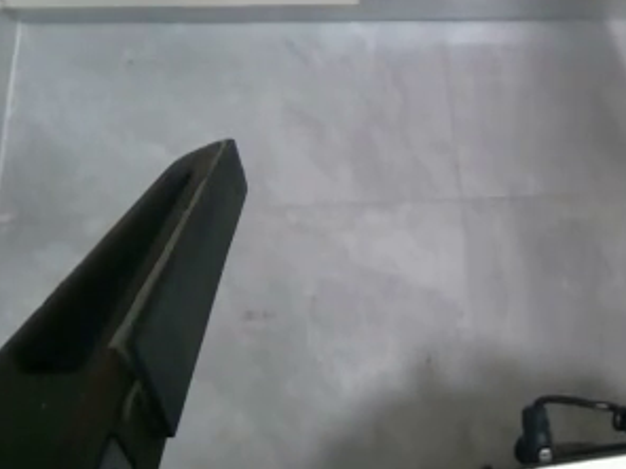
Tell me the distance from the viewpoint to the point at x=212, y=102.
About 0.904 m.
Estimate the true distance between the point at x=242, y=345 and the point at x=288, y=30.
approx 0.419 m
What's the range from the camera to the point at x=500, y=263?
It's 0.834 m away.
Depth of the point at x=288, y=30 from the viewer?
The point at x=288, y=30 sits about 0.932 m away.
Give the depth of the point at x=487, y=17 relative to the camera.
Around 0.929 m.
How far is the point at x=212, y=102 located from the point at x=487, y=17?
About 0.395 m apart.
